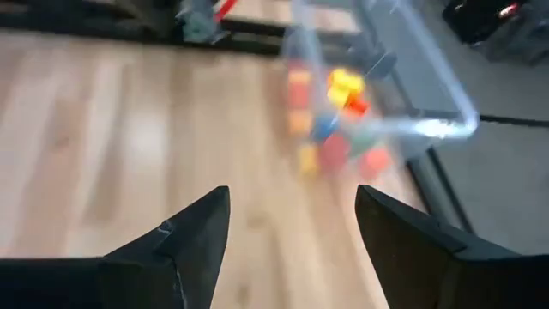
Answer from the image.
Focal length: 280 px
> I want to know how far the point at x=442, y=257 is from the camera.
About 6.2 centimeters
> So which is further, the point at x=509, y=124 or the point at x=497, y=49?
The point at x=497, y=49
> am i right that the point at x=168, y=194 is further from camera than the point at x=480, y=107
No
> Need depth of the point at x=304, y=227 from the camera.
About 34.3 centimeters
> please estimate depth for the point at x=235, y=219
About 32.6 centimeters
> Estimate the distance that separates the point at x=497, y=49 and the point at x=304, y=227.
About 327.7 centimeters
